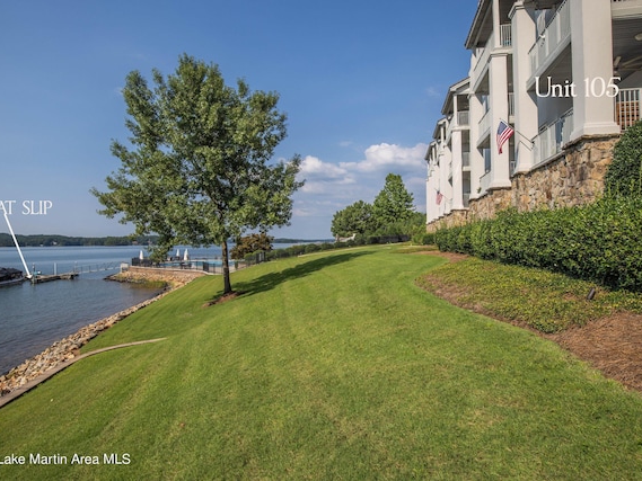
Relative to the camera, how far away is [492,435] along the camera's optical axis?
375 centimetres

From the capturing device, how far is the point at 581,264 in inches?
282

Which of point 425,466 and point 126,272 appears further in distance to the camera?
point 126,272

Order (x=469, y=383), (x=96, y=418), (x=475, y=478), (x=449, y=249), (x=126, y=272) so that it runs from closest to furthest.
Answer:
(x=475, y=478) < (x=469, y=383) < (x=96, y=418) < (x=449, y=249) < (x=126, y=272)

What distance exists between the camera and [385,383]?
5.11 metres

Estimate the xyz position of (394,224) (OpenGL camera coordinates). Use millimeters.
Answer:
(9471, 2051, -49729)

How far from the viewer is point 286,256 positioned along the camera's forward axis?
37.6 meters

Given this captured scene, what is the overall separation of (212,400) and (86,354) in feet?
27.3

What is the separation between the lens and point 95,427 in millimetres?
5427

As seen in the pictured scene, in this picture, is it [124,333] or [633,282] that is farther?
[124,333]

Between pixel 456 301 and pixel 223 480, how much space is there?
19.9ft

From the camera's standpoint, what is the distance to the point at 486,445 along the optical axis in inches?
143

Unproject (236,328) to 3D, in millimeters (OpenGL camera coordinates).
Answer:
(-2149, -2228, -9626)

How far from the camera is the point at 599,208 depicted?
698cm

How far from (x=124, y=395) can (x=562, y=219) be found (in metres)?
8.89

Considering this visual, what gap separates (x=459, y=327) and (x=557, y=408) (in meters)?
2.69

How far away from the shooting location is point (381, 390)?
4949 millimetres

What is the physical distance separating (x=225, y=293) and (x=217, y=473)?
13.4 meters

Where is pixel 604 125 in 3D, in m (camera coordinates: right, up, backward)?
(6.89, 2.80, -9.46)

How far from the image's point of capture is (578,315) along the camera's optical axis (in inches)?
232

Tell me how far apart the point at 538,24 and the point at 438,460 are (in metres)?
16.3

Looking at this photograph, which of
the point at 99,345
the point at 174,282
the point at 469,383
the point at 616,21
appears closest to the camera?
the point at 469,383

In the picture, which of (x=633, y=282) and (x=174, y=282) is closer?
(x=633, y=282)
